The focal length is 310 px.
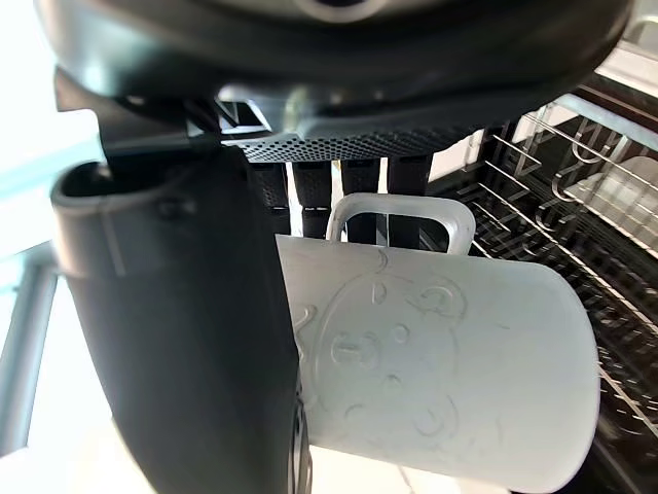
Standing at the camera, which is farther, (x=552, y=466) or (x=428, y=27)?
(x=552, y=466)

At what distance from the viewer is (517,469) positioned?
0.230 ft

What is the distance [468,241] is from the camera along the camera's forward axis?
0.111 meters

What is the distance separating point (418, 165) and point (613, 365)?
1.473 ft

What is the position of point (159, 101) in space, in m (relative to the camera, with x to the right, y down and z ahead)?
(-0.028, -0.024, 0.050)

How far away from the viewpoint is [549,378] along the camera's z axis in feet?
0.239

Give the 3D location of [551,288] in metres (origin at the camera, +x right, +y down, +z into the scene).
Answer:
(0.057, 0.010, 0.082)

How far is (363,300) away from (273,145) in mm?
50

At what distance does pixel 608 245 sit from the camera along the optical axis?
460mm

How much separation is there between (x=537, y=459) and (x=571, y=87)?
0.078 m

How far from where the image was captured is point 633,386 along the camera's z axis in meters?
0.365

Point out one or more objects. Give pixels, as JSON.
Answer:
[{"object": "cup", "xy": [452, 381]}, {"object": "handle", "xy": [398, 218]}]

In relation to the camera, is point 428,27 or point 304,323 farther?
point 304,323

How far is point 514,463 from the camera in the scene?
7.0 centimetres

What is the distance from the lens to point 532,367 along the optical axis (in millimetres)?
74

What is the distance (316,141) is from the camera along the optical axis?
84mm

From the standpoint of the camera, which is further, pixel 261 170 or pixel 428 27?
pixel 261 170

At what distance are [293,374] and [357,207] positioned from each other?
0.067 m
